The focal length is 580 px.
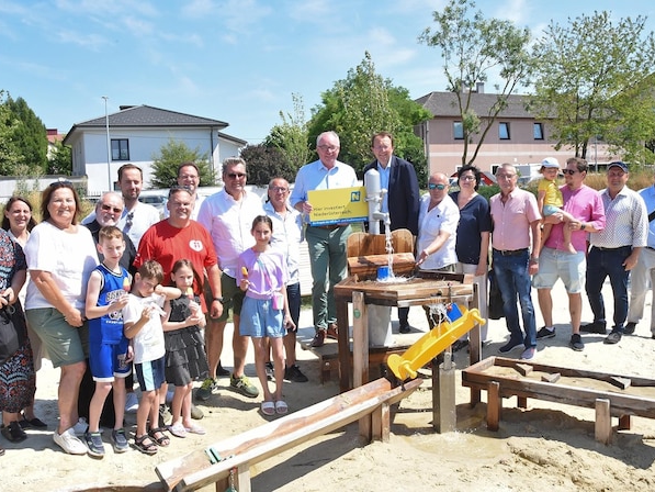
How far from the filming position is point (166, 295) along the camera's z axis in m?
3.94

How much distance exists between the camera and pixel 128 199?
4.79 metres

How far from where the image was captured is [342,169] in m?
5.64

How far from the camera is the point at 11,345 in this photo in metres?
3.66

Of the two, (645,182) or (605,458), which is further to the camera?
(645,182)

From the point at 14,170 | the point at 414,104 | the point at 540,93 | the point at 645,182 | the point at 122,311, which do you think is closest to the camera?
the point at 122,311

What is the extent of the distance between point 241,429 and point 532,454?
2038 millimetres

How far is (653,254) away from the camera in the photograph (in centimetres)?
657

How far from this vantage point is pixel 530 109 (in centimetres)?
2918

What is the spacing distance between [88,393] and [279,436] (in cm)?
174

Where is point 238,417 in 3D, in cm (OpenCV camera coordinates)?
(-70, 136, 453)

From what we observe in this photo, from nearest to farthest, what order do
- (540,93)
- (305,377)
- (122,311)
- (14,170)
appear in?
(122,311) → (305,377) → (540,93) → (14,170)

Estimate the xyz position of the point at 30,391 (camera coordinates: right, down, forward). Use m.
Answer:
(-2.07, 1.01, 3.91)

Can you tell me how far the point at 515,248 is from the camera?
5.73 m

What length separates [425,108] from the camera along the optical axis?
147ft

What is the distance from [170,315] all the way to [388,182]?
2.74 metres

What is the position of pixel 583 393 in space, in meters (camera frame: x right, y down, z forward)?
(1.75, 1.01, 4.04)

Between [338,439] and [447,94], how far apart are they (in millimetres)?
47214

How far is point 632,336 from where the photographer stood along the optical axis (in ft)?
21.6

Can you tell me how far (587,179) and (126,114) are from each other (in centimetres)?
2973

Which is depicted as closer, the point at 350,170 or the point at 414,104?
the point at 350,170

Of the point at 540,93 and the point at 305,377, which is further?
the point at 540,93

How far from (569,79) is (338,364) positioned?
24872mm
